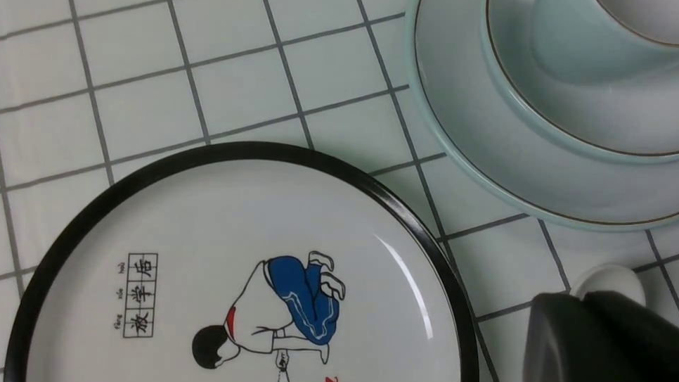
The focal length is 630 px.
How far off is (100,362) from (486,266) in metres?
0.17

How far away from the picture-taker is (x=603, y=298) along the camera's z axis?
0.365ft

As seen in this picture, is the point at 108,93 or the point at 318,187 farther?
the point at 108,93

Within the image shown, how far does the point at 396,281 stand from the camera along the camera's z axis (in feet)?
0.93

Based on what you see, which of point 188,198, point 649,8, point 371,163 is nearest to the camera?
point 649,8

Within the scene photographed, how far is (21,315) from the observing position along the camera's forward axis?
0.842 feet

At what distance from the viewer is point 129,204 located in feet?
0.90

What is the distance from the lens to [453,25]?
31.7 cm

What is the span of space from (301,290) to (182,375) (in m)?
0.06

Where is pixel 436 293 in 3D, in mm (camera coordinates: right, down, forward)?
(42, 44, 274)

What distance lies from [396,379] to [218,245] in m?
0.10

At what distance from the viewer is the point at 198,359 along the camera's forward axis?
27.2 cm

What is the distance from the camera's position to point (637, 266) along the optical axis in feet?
0.99

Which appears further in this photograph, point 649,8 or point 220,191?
point 220,191

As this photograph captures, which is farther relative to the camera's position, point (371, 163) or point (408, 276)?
point (371, 163)

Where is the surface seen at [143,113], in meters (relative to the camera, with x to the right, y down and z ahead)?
(-0.095, -0.037, 0.306)

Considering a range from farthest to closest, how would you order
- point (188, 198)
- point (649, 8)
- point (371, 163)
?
point (371, 163), point (188, 198), point (649, 8)

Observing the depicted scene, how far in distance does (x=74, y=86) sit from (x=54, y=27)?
0.03 metres

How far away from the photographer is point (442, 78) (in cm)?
30.8

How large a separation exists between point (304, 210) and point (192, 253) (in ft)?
0.17

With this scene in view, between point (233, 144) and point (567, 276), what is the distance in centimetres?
16.6

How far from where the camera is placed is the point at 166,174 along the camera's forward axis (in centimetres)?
27.7

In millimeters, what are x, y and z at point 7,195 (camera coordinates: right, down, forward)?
(-152, 2, 291)
